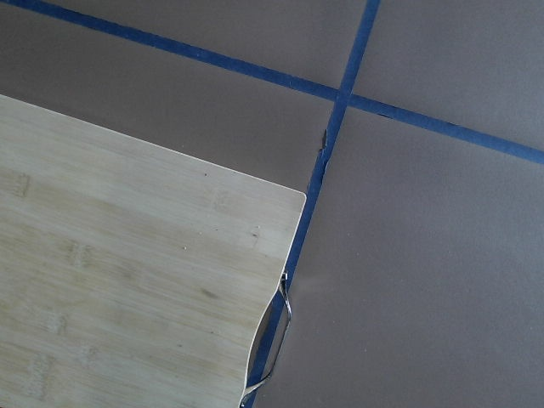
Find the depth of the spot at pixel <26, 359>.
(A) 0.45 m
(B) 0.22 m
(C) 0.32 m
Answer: C
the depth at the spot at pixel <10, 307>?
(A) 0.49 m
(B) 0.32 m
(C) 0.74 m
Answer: B
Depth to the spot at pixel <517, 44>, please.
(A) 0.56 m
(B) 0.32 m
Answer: B
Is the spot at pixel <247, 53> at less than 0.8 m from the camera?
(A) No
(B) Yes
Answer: B
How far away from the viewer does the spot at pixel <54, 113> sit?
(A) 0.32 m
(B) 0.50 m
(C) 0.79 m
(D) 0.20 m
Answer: A
